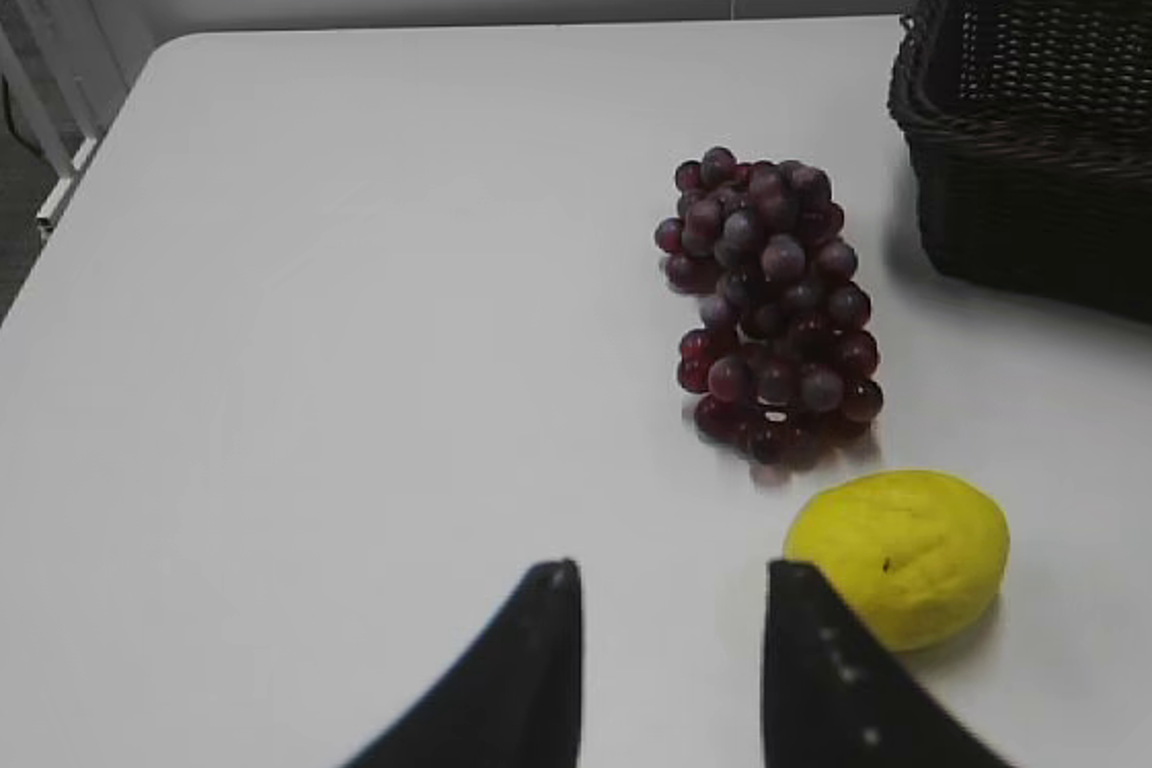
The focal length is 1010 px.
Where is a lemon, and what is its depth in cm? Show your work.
Position in the image: (904, 557)
Edges: (840, 484), (987, 615)
Span in pixels = √((987 − 840)² + (615 − 484)²) = 197 px
Actual span ≈ 6.4 cm
Depth = focal length × actual span ÷ span in pixels = 1010 × 6.4 ÷ 197 = 32.8 cm
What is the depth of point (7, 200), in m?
1.644
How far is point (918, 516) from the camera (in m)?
0.330
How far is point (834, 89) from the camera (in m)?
0.603
